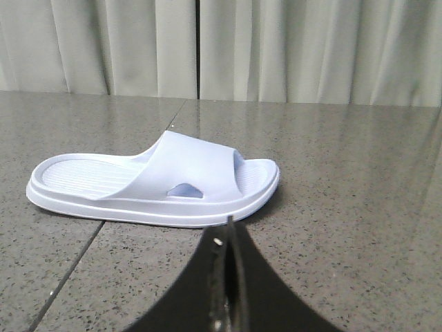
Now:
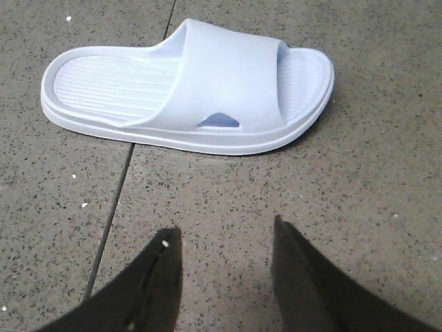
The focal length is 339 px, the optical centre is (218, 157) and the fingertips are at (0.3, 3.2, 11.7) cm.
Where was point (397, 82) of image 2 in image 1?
[333, 188]
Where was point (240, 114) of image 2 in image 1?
[204, 185]
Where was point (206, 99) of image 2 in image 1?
[175, 172]
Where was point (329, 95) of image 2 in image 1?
[277, 181]
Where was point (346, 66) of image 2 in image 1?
[291, 179]
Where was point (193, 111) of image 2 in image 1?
[162, 180]
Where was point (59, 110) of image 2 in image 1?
[42, 188]
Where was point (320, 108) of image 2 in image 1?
[270, 188]
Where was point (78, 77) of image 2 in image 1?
[65, 172]
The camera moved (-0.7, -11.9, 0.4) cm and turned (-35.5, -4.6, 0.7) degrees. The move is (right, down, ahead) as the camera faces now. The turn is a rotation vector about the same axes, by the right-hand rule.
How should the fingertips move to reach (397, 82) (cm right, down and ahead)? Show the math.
In image 1: (333, 188)
Lens distortion: small
Without the rotation = (333, 188) rotated by (35.5, 4.6, -0.7) degrees = (385, -46)
Shift in y = -46 - 82 = -128 px
Pixels from centre = -46 - 157 = -203 px
Depth = (focal length * move down - pixels from centre * move ahead) / shift = (339 * (-11.9) - (-203) * 0.4) / (-128) = (-4034.1 - (-81.2)) / (-128) = -3952.9 / (-128) = 30.9 cm
Right of the camera ≈ 16.1 cm
Down from the camera ≈ -6.8 cm
From the fingertips = (right, down, depth) - fingertips = (16.1, -6.8, 30.9) - (0.3, 3.2, 11.7) = (15.8, -10.0, 19.2) cm
Between the fingers? no
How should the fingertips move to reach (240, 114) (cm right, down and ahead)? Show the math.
In image 1: (204, 185)
Lens distortion: small
Without the rotation = (204, 185) rotated by (35.5, 4.6, -0.7) degrees = (231, -45)
Shift in y = -45 - 114 = -159 px
Pixels from centre = -45 - 157 = -202 px
Depth = (focal length * move down - pixels from centre * move ahead) / shift = (339 * (-11.9) - (-202) * 0.4) / (-159) = (-4034.1 - (-80.8)) / (-159) = -3953.3 / (-159) = 24.9 cm
Right of the camera = (x - centre x) * depth / focal length = (240 - 218) * 24.9 / 339 = 1.6 cm
Down from the camera = (y - centre y) * depth / focal length = (114 - 157) * 24.9 / 339 = -3.2 cm
From the fingertips = (right, down, depth) - fingertips = (1.6, -3.2, 24.9) - (0.3, 3.2, 11.7) = (1.3, -6.4, 13.2) cm
Between the fingers? no
